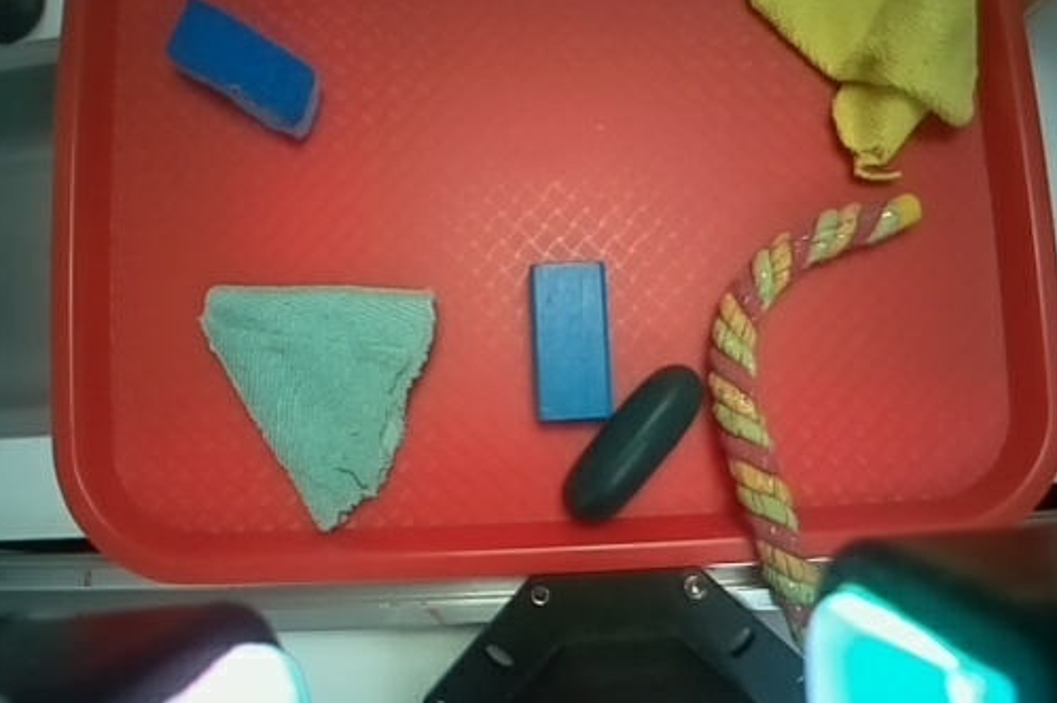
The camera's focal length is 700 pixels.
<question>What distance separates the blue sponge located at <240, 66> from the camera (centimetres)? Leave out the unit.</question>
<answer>27.5</answer>
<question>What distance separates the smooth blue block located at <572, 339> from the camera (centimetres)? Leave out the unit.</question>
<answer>27.7</answer>
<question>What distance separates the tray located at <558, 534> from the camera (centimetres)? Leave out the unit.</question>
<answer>27.5</answer>
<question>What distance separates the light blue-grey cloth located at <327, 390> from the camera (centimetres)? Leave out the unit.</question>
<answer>27.5</answer>
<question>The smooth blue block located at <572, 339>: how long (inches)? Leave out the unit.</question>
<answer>2.5</answer>
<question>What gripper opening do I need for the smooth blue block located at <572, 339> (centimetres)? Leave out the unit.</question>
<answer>3.0</answer>
